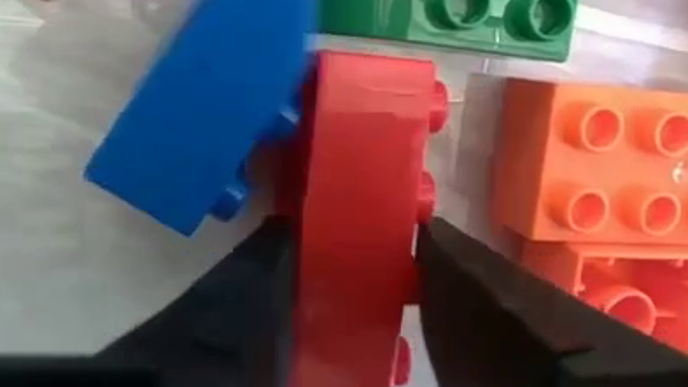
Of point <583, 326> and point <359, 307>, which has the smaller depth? point <583, 326>
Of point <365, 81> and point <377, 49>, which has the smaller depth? point <365, 81>
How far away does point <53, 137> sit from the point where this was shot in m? approx. 0.107m
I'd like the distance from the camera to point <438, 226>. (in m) approx. 0.102m
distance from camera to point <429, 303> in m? approx. 0.103m
